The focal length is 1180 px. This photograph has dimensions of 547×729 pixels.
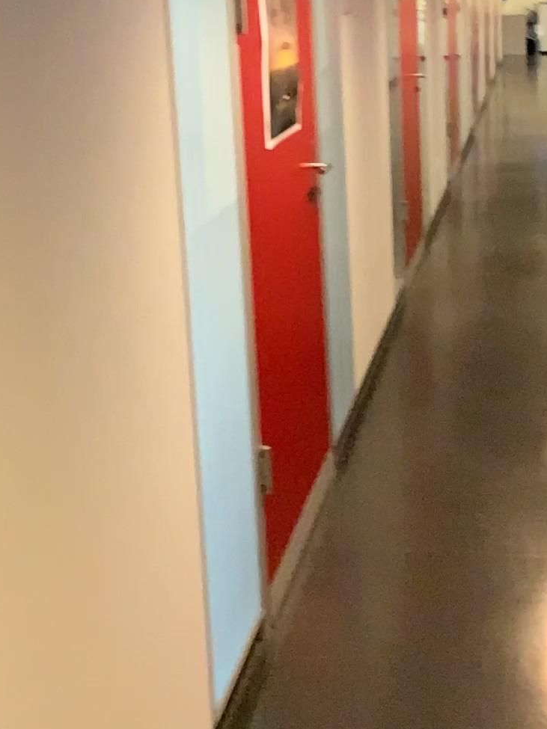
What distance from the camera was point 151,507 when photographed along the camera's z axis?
6.94 ft

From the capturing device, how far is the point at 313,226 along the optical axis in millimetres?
3517

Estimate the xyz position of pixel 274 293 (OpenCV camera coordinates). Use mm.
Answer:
(3, -196, 3279)

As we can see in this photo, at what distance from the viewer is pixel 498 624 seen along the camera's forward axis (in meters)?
3.05

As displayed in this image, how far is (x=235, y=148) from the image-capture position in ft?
9.14

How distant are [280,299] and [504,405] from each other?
4.72 ft

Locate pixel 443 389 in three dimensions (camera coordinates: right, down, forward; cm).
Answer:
(66, 9, 464)

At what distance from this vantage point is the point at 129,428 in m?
2.06

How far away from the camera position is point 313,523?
11.9 feet

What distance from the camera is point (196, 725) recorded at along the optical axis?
2320 millimetres

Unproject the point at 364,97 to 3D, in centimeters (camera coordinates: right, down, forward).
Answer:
(36, -105, 456)

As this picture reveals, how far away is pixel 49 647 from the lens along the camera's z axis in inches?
69.3

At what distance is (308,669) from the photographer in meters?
2.91
